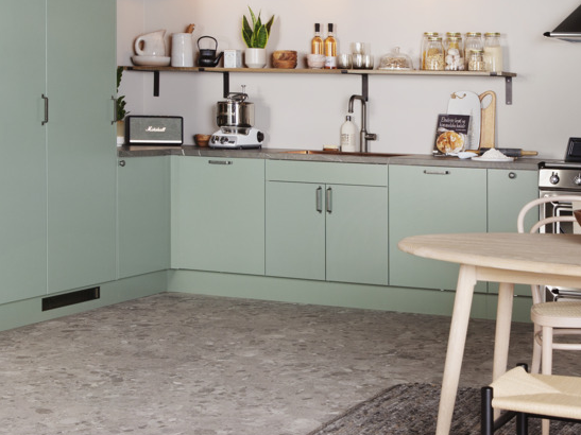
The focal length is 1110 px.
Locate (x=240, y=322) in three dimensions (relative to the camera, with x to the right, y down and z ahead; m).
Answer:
(-0.26, 0.56, 6.05)

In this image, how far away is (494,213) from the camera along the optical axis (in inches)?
236

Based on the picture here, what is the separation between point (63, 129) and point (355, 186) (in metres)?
1.63

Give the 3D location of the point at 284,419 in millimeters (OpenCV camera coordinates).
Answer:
(-21, 757, 4184)

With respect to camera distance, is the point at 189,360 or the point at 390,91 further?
the point at 390,91

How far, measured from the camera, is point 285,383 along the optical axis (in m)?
4.73

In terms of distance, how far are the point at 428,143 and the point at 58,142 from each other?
2.16 metres

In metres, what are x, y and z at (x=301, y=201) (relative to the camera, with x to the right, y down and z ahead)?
(0.06, -0.10, 6.51)

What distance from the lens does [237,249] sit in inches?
265

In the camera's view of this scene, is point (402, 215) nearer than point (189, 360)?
No

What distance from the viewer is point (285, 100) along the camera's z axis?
7.06 m

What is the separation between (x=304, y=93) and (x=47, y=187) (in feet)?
6.01

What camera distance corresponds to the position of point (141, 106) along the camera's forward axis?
24.2 feet

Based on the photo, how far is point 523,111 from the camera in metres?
6.35

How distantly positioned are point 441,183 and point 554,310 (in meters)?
2.38

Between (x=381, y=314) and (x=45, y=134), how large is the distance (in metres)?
2.06

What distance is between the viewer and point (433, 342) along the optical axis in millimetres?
5500

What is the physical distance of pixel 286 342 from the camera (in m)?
5.54

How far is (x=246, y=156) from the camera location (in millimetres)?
6647

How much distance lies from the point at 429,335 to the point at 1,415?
2.24 meters
